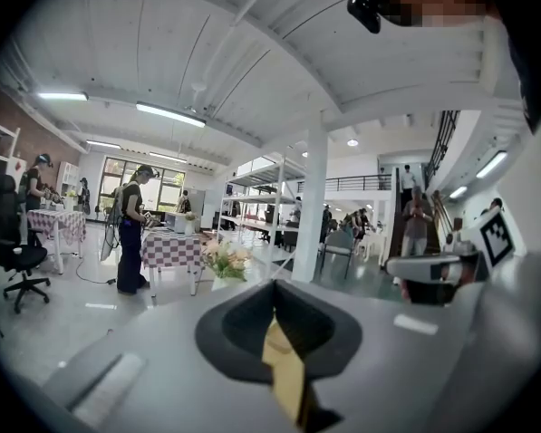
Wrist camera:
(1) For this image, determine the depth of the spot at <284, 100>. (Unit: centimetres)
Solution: 164
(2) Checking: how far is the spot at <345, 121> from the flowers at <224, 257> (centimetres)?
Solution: 223
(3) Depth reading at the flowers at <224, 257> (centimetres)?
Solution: 43
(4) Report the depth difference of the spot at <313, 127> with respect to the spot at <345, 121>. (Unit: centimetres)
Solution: 28
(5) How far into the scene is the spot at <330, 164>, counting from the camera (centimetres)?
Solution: 764
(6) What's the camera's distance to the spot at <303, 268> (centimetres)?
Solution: 176
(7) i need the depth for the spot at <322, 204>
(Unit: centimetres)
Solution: 184
